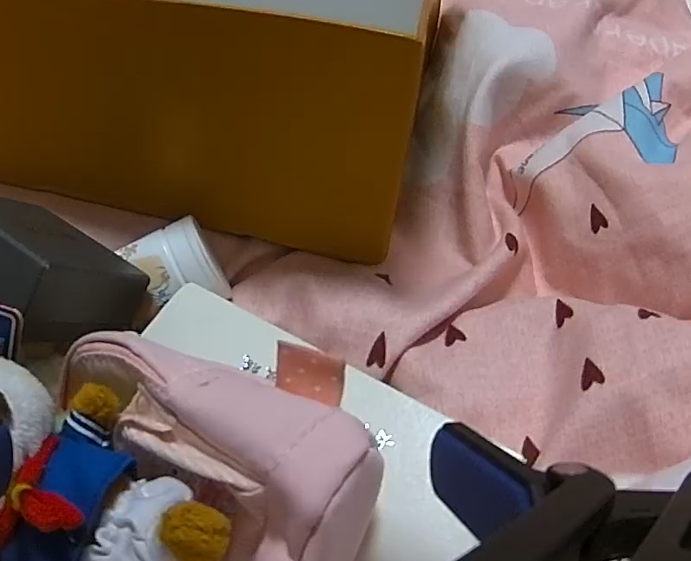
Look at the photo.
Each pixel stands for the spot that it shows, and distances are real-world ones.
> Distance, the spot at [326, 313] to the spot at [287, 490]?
0.125 m.
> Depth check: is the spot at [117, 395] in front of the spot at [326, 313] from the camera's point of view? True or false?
True.
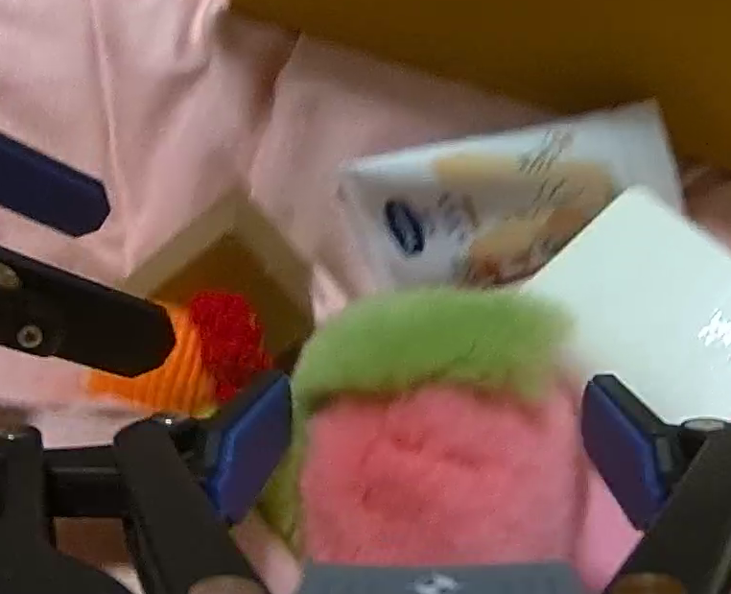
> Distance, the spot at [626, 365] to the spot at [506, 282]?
0.076 m.
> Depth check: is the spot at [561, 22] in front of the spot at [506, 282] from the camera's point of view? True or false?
True.
